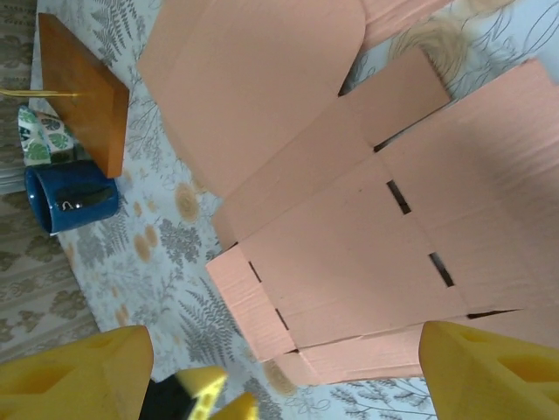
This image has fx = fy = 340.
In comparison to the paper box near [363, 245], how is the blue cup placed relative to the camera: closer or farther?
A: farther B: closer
A
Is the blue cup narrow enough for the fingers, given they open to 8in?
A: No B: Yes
B
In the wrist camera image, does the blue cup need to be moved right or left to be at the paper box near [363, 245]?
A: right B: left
A
